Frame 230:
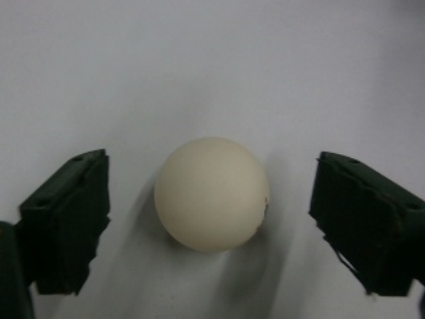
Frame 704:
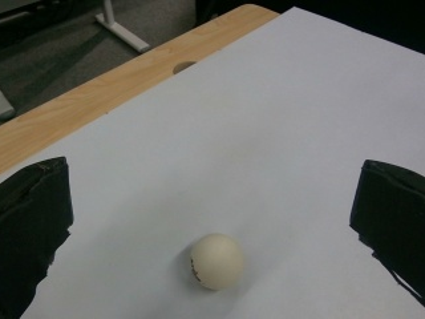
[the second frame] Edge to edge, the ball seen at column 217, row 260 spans 4cm.
